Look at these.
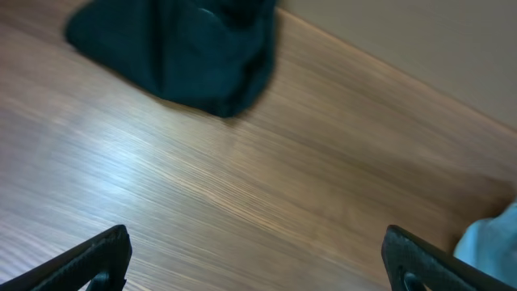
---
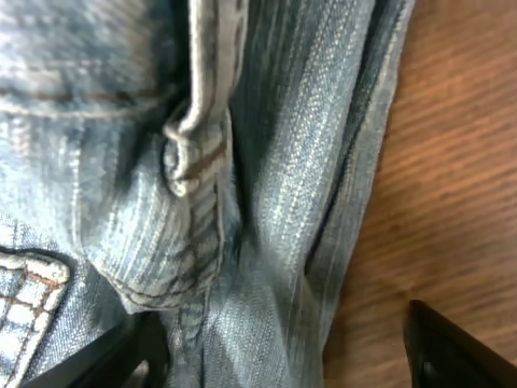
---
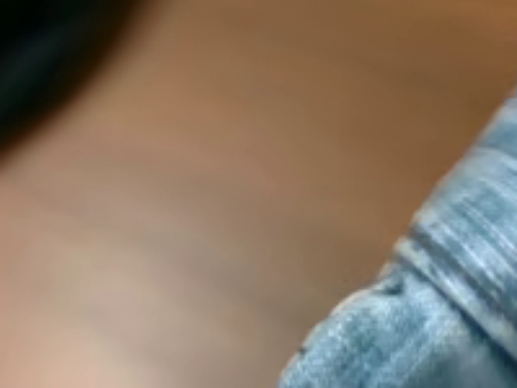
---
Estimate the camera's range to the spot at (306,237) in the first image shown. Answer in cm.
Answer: 36.8 centimetres
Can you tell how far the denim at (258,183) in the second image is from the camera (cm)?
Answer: 8.1 centimetres
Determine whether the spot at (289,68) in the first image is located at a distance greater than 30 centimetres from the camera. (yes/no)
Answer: Yes
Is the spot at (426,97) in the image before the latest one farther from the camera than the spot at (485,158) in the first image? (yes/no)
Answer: No
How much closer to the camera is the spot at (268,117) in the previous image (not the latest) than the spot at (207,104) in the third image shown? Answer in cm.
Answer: 35.8 centimetres
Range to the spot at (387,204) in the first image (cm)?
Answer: 41.0 centimetres
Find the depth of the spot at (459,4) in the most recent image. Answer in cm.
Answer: 43.8 centimetres
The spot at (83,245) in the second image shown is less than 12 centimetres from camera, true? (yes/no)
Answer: Yes
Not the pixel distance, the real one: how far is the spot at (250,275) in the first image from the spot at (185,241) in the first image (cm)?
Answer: 9.3 centimetres
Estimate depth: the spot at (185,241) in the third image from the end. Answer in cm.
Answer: 33.4 centimetres
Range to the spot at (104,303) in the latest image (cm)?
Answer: 38.0 centimetres
